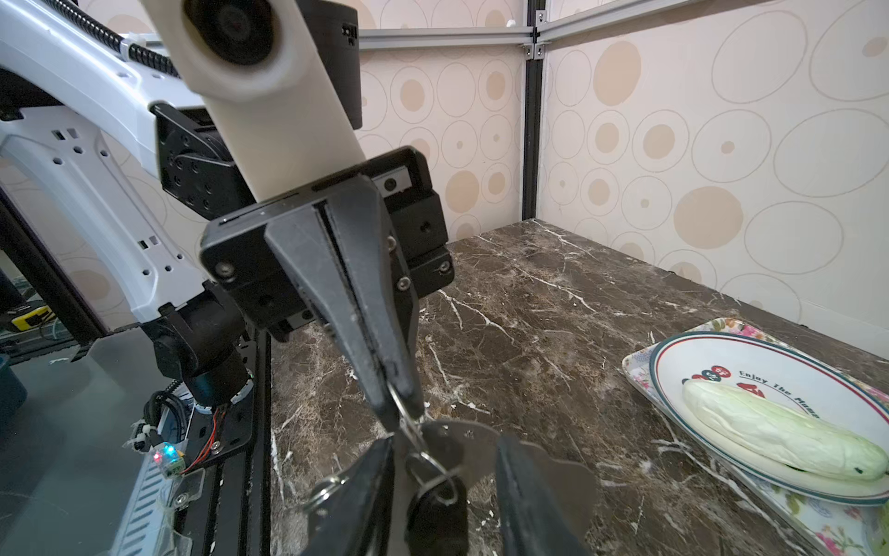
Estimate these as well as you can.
### Relative to the gripper's current aim, how far over and up or down is the black fob in cm?
Needs 0.3 centimetres to the left and 0.9 centimetres down to point at the black fob.

### How far to the left or right of where the gripper is pointing is the pale cabbage in cm?
29.3 centimetres to the right, approximately.

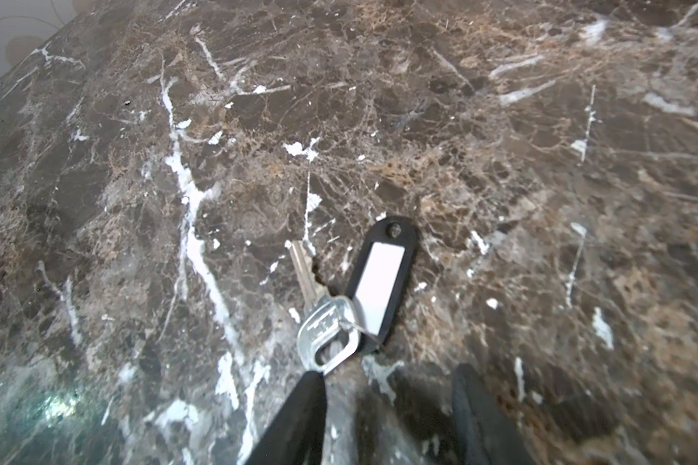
### Relative to the gripper's current aim, how far over and up or down is the white label seen at <379, 283> in cm?
Needs 0.4 centimetres to the left and 0.9 centimetres up to point at the white label seen at <379, 283>.

### How far to the left or right of where the gripper is pointing is the keys seen at <324, 333> in cm?
2.3 centimetres to the left, approximately.

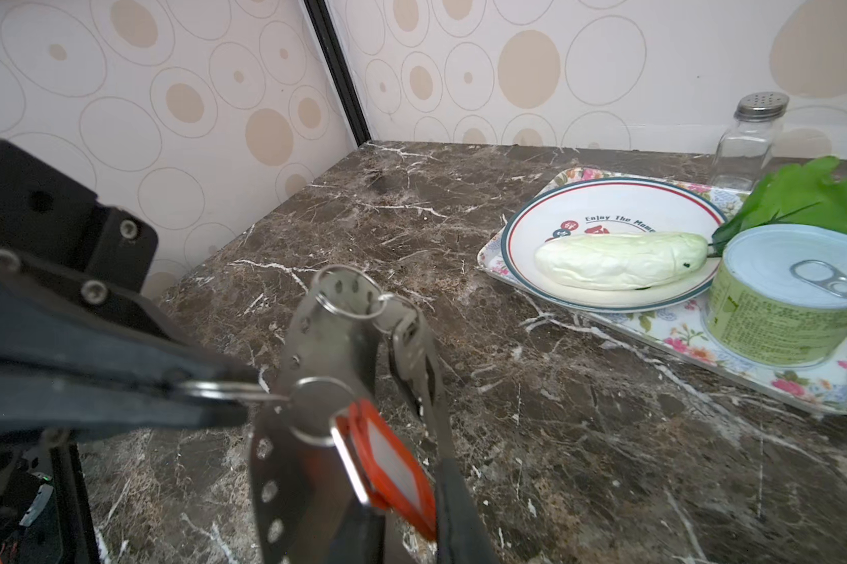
### Relative to the gripper's current aim, how far over and up or down is the red key tag seen at <389, 465> in cm?
Needs 0.5 centimetres to the left and 1.5 centimetres up to point at the red key tag seen at <389, 465>.

### How far to the left or right of where the gripper is pointing is the green can seen at <792, 292> in cm?
23.6 centimetres to the right, approximately.

